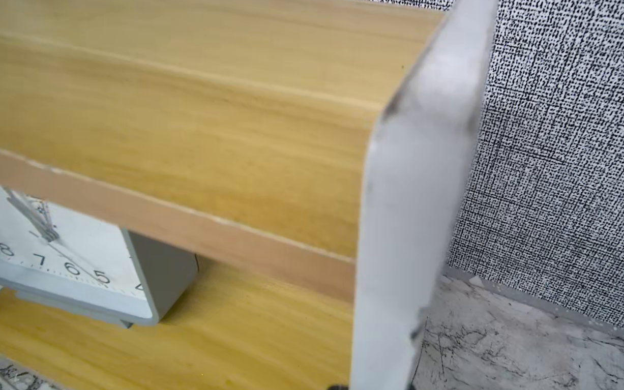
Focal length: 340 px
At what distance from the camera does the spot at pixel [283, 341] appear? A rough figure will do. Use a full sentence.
From where the picture was taken, the spot at pixel [283, 341] is about 24 cm away.
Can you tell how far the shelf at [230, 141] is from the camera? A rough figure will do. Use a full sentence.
The shelf at [230, 141] appears at a camera distance of 10 cm.
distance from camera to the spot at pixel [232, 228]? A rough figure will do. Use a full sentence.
The spot at pixel [232, 228] appears at a camera distance of 8 cm.
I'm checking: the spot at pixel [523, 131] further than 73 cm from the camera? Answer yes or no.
No
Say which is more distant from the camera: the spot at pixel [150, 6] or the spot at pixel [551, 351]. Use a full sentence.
Between the spot at pixel [551, 351] and the spot at pixel [150, 6], the one that lies farther from the camera is the spot at pixel [551, 351].
